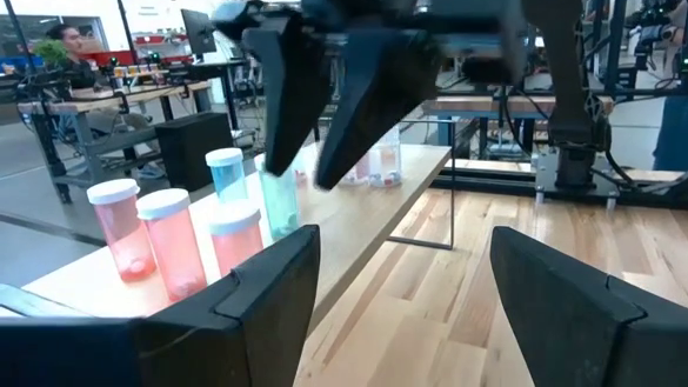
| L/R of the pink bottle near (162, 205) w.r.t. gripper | left |
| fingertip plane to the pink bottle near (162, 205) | 9.0 centimetres |
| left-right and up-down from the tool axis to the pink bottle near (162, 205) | left: 12.7 centimetres / down: 2.8 centimetres |
